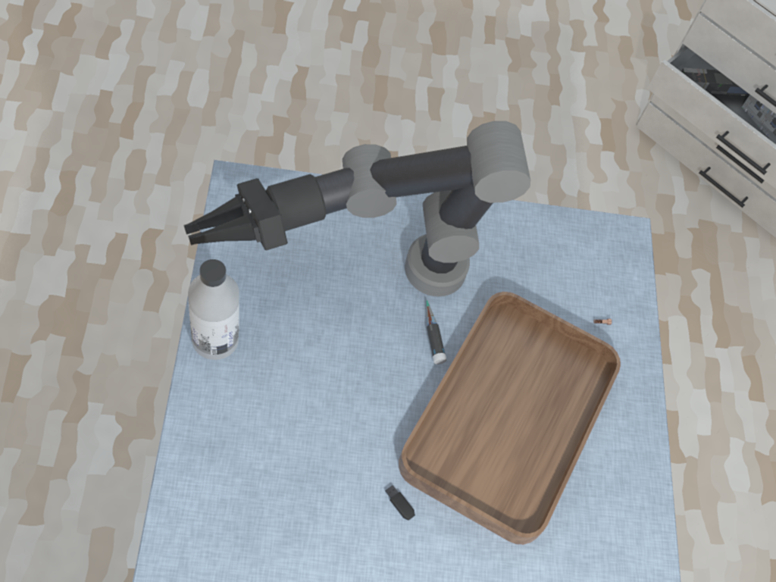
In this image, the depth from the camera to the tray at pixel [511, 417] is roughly 1.28 meters.
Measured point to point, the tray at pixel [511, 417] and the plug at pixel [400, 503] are 0.19 meters apart.
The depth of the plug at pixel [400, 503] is 1.19 meters.
